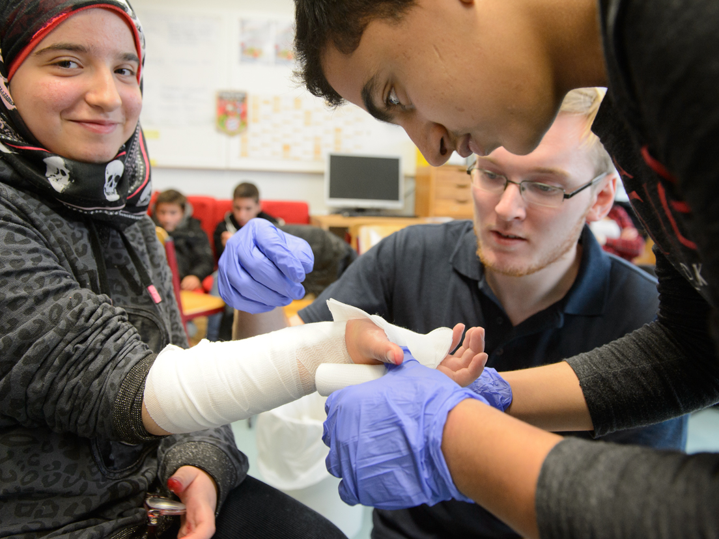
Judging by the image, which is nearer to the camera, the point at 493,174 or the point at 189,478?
the point at 189,478

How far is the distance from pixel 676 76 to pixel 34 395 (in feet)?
2.62

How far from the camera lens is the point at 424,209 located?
4508 millimetres

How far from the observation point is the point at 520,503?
44cm

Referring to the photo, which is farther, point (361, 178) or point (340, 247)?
point (361, 178)

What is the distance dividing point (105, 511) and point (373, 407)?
0.53m

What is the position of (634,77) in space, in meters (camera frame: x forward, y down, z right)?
(0.38, -0.15, 0.21)

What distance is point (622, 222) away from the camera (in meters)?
3.25

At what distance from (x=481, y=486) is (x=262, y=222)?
654 mm

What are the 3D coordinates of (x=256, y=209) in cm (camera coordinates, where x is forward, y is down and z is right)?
(394, -47, -82)

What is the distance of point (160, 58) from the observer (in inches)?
175

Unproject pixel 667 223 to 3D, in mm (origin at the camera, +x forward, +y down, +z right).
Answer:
(555, -52, 351)

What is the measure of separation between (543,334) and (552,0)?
0.75 meters

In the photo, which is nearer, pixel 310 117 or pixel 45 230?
pixel 45 230

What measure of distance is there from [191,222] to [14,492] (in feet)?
11.1

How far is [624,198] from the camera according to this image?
127 inches

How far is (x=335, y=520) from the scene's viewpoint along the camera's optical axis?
161 centimetres

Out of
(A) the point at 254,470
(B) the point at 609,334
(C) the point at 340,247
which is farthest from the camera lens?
(C) the point at 340,247

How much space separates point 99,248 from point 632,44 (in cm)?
89

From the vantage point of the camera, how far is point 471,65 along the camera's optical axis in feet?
1.87

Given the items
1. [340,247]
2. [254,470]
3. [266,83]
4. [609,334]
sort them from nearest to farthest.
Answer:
1. [609,334]
2. [254,470]
3. [340,247]
4. [266,83]

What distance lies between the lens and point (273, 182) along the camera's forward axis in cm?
471

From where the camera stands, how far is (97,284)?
0.89 meters
